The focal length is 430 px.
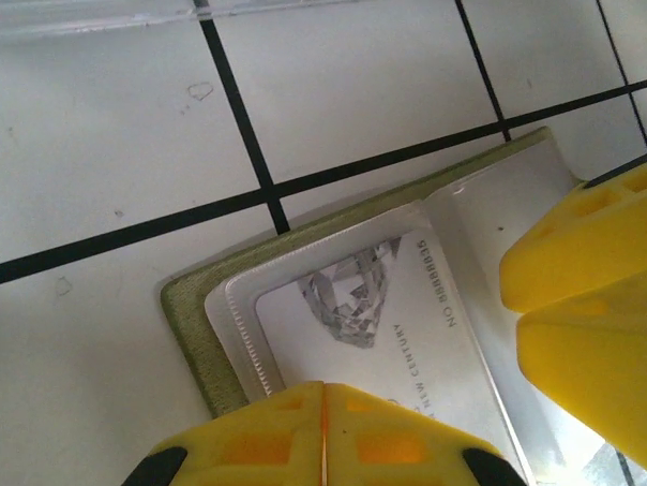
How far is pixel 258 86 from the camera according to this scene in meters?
0.115

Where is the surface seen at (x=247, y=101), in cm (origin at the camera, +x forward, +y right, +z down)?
(11.2, -2.0, -3.8)

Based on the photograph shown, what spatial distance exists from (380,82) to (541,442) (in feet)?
0.407

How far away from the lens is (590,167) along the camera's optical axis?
182 mm

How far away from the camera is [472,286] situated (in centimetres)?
12.8

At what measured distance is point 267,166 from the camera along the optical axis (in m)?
0.112

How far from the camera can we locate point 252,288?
10.0 centimetres

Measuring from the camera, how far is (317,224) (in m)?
0.115

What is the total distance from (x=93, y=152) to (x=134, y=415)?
0.058 metres

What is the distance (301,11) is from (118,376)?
4.31 inches

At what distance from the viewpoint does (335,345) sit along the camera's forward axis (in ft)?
0.333

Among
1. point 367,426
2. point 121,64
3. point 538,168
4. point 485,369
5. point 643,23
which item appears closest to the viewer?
point 367,426

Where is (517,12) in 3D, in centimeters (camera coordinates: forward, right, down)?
(17.5, 8.0, -9.5)

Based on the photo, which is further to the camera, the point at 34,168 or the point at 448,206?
the point at 448,206

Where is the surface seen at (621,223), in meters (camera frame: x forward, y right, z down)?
(0.097, 0.068, -0.004)

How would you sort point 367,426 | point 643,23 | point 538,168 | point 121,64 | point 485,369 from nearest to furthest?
point 367,426 < point 121,64 < point 485,369 < point 538,168 < point 643,23

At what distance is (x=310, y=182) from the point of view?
11.7 cm

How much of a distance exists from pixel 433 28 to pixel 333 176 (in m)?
0.073

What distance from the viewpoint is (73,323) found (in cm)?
8.6

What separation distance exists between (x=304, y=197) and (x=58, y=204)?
2.28 inches

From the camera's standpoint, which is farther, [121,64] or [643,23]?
[643,23]

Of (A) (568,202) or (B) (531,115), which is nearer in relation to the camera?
(A) (568,202)
